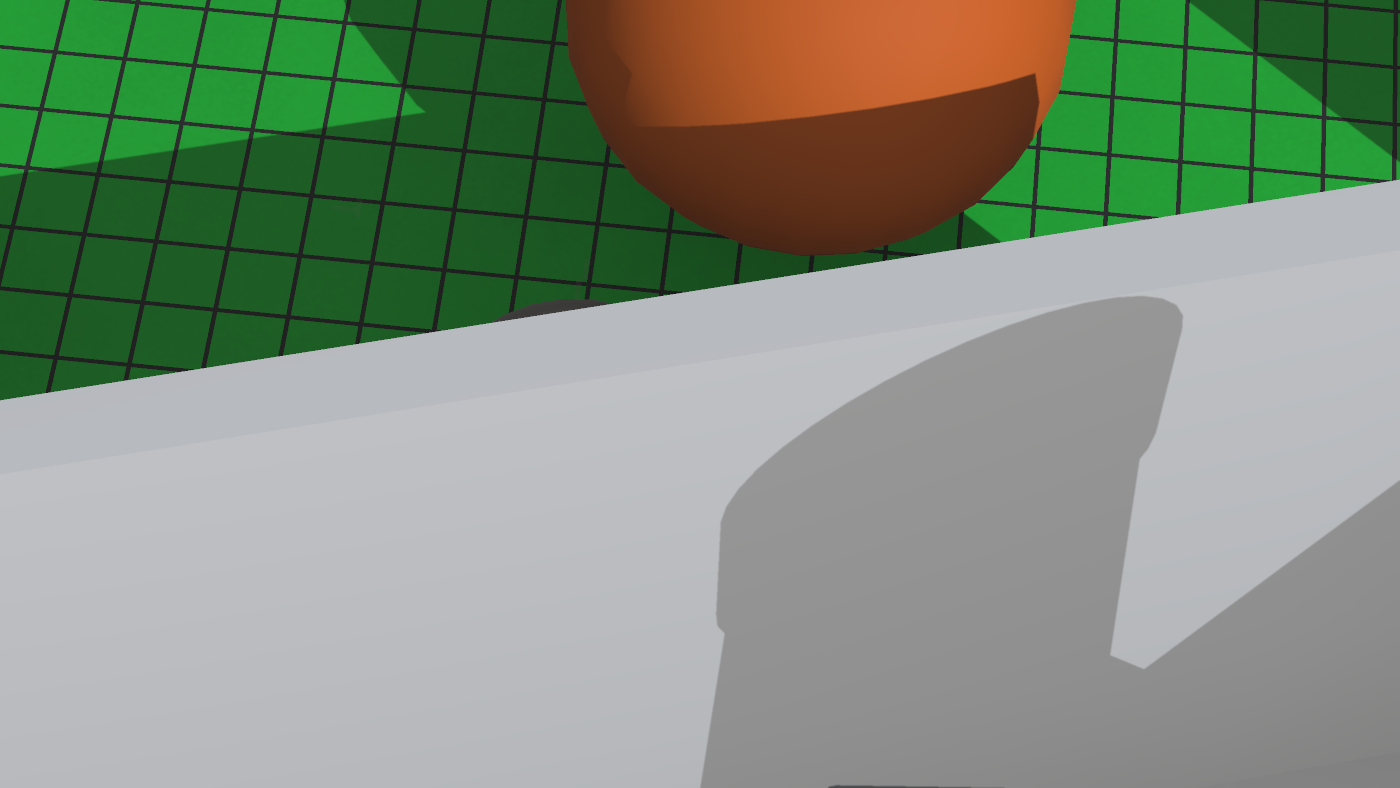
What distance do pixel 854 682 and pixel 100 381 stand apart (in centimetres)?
12.3

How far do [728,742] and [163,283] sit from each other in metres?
0.117

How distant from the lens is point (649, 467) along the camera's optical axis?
0.342 metres

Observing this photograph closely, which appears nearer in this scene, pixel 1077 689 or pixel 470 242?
pixel 1077 689

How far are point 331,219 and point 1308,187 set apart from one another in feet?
0.425

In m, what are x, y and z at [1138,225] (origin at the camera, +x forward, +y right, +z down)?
(0.336, 0.041, -0.016)

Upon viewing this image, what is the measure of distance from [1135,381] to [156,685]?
0.331 feet

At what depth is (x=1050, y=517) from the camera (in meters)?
0.367

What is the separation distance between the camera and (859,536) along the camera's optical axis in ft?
1.189

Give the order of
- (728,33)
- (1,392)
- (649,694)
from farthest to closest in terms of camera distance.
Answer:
(1,392) > (728,33) > (649,694)

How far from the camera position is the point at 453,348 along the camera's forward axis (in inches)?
12.89

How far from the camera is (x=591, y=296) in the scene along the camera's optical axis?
473 mm

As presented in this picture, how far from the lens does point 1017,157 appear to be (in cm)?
45.7

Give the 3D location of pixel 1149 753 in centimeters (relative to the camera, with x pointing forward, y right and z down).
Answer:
(42.3, 5.2, 4.2)

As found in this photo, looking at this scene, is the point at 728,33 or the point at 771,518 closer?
the point at 771,518

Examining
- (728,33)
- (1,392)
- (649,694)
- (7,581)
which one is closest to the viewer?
(7,581)

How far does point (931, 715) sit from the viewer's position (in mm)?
402

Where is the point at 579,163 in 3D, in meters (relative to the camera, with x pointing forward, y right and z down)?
(0.483, -0.016, -0.031)

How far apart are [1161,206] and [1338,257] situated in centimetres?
14.8

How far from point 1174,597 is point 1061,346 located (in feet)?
0.196

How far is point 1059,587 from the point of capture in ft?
1.250

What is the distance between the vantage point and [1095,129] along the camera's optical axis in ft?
1.600

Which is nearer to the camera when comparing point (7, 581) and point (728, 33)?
point (7, 581)
